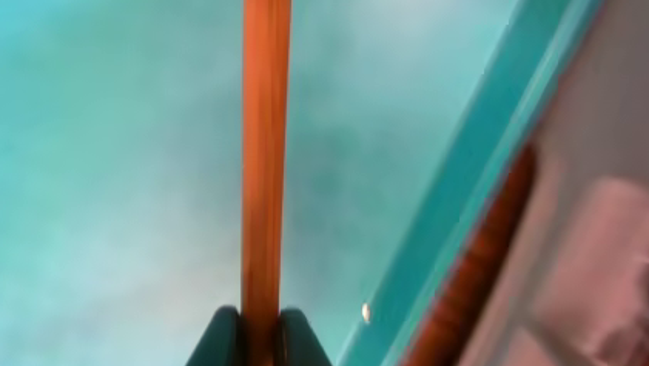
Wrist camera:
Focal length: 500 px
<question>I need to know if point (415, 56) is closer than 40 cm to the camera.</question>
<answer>yes</answer>
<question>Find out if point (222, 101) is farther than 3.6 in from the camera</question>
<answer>yes</answer>
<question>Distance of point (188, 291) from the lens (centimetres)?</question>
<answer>21.4 cm</answer>
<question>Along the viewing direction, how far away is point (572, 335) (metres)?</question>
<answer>0.157 m</answer>
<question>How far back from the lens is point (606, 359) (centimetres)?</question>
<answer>14.7 cm</answer>
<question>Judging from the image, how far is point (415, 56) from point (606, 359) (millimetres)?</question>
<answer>109 mm</answer>
